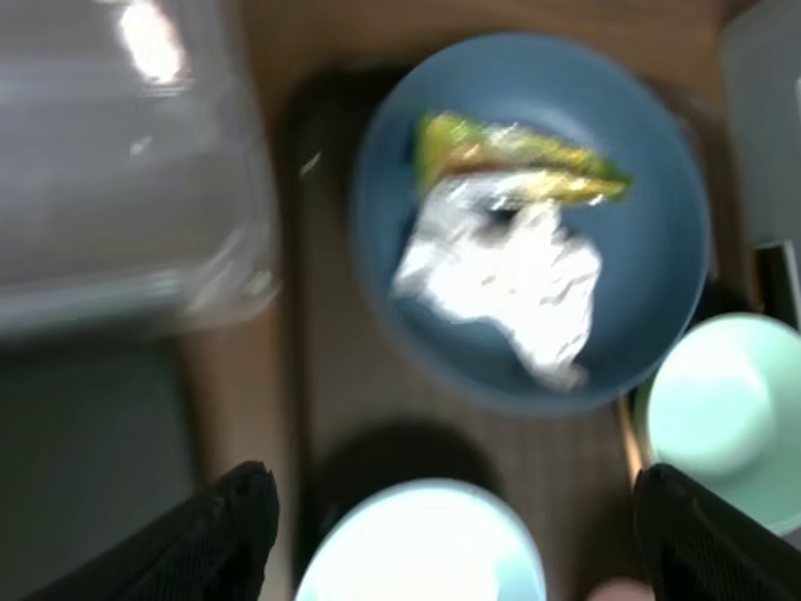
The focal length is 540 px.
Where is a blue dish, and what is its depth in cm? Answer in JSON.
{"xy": [508, 77], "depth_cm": 30.7}
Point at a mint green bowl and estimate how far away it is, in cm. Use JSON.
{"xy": [741, 418], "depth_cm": 34.6}
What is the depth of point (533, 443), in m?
0.322
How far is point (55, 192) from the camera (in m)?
0.266
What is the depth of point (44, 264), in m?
0.261
